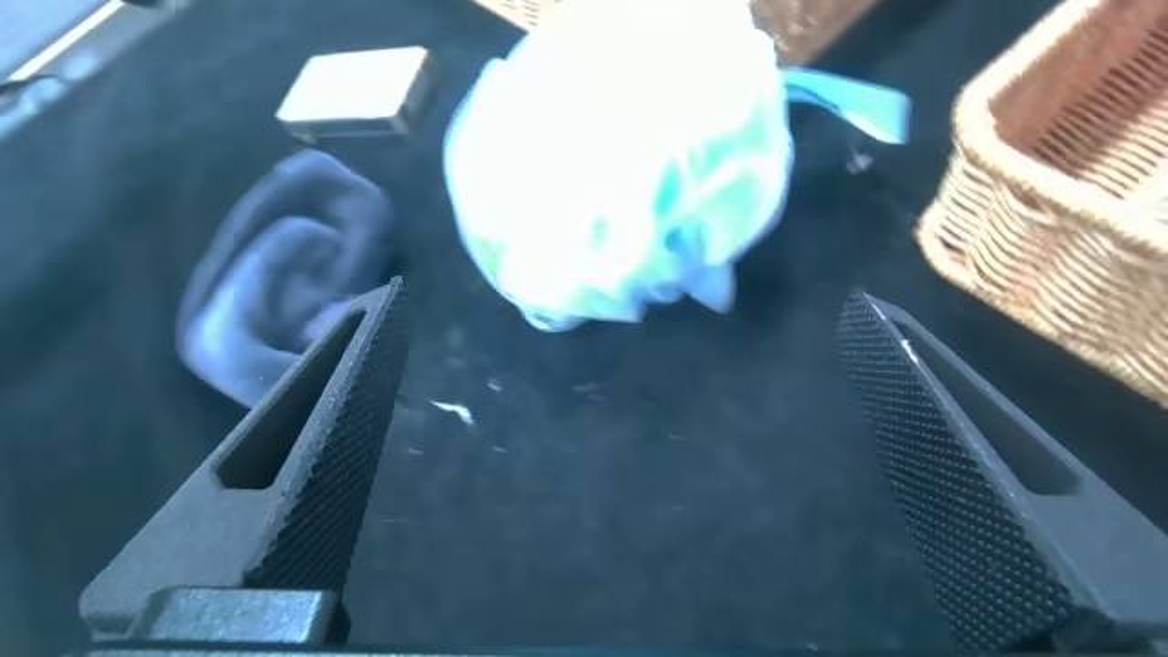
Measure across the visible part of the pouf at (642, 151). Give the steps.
True size ~ 14.3 cm
Endpoints: (499, 291), (764, 34)
Apparent size = sqrt((764 - 499)**2 + (291 - 34)**2) = 369 px
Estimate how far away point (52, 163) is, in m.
0.50
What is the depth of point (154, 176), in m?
0.44
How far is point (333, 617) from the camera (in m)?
0.06
